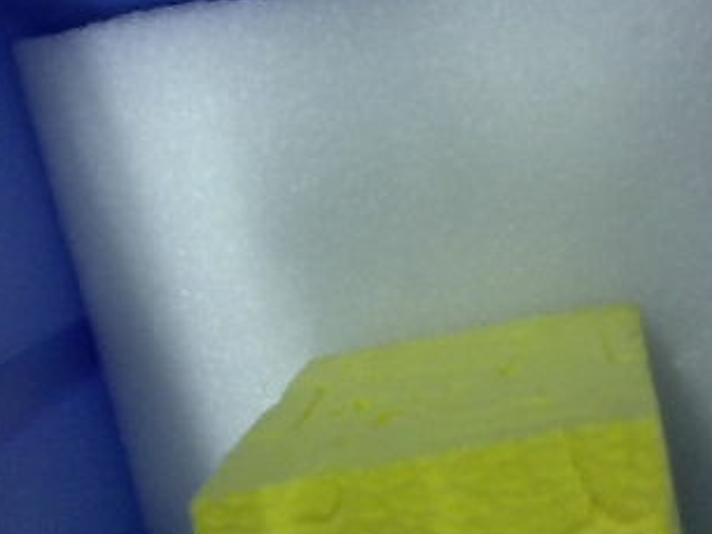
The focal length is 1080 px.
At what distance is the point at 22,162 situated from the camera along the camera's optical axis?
0.193 meters

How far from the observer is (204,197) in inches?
7.64

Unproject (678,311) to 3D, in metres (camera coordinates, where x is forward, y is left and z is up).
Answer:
(0.181, -0.054, -0.008)

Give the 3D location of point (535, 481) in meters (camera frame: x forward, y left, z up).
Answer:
(0.126, -0.021, -0.025)

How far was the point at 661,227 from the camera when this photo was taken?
17.8cm

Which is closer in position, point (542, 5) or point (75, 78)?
point (542, 5)

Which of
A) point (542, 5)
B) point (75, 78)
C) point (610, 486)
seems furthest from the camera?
point (75, 78)

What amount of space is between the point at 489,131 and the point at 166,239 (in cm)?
6.2

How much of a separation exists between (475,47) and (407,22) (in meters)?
0.012

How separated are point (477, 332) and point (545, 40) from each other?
5.1 cm

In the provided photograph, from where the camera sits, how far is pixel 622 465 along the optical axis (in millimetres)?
124

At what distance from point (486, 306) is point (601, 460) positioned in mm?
66

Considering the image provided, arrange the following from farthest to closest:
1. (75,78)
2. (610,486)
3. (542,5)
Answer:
(75,78) → (542,5) → (610,486)

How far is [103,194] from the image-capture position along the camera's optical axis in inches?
7.80

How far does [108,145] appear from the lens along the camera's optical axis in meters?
0.196

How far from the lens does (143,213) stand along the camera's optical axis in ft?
0.648

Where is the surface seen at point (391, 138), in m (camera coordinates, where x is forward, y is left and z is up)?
(0.184, -0.006, 0.022)

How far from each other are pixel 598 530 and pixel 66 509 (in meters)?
0.103

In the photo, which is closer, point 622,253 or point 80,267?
point 622,253

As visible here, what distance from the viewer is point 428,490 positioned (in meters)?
0.129

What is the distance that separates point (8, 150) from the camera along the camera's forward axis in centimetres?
18.9

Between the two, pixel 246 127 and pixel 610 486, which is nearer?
pixel 610 486

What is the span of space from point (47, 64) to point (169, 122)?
25mm
